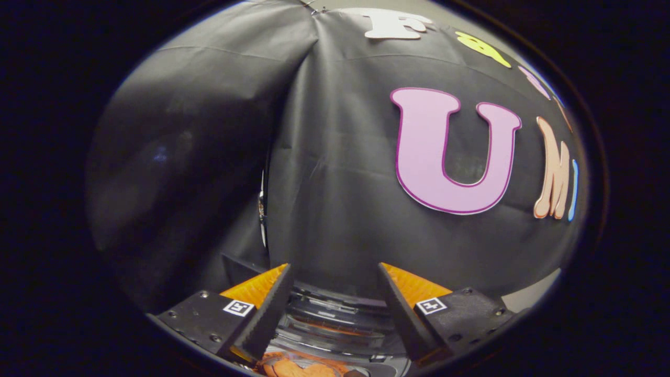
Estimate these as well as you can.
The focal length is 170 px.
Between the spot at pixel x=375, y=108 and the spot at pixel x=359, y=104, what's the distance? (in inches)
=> 1.4 inches or so.
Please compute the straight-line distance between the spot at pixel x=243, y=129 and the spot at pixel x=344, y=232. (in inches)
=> That's roughly 12.8 inches.
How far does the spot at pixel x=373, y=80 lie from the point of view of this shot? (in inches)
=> Roughly 11.9 inches.
